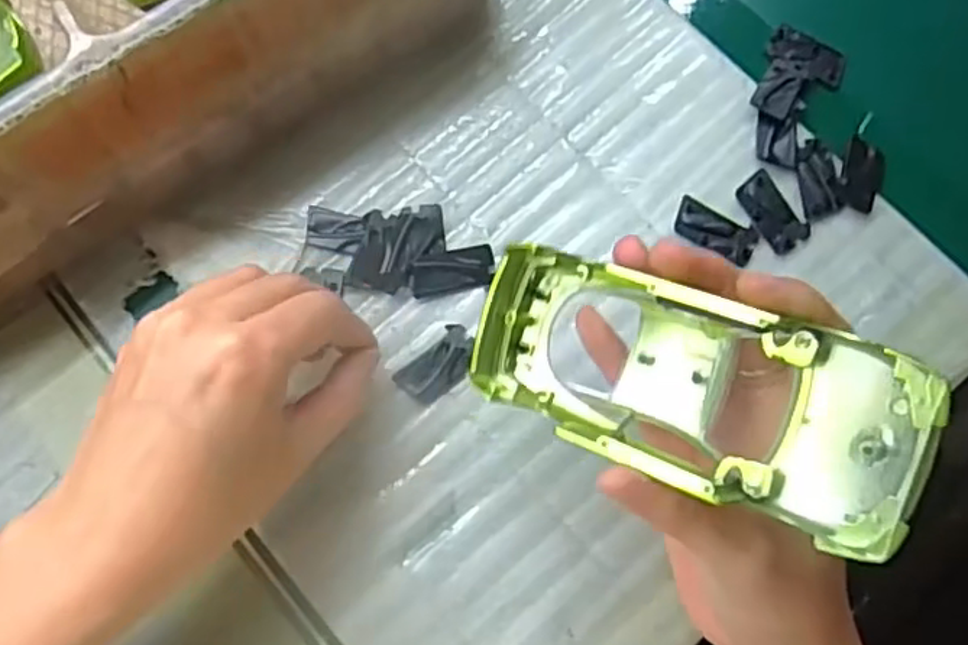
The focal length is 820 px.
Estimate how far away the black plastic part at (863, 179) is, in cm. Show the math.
Endpoints: (868, 141), (855, 212)
Real span ≈ 3.0 cm
Span in the image = √((868 − 855)² + (212 − 141)²) = 72 px
Depth = focal length × real span / span in the image = 820 × 3.0 / 72 = 34.2 cm
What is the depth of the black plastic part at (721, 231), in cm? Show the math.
Endpoints: (676, 213), (753, 252)
Real span ≈ 3.5 cm
Span in the image = √((753 − 676)² + (252 − 213)²) = 86 px
Depth = focal length × real span / span in the image = 820 × 3.5 / 86 = 33.4 cm
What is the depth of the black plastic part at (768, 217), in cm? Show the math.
Endpoints: (745, 180), (797, 247)
Real span ≈ 3.4 cm
Span in the image = √((797 − 745)² + (247 − 180)²) = 85 px
Depth = focal length × real span / span in the image = 820 × 3.4 / 85 = 32.8 cm
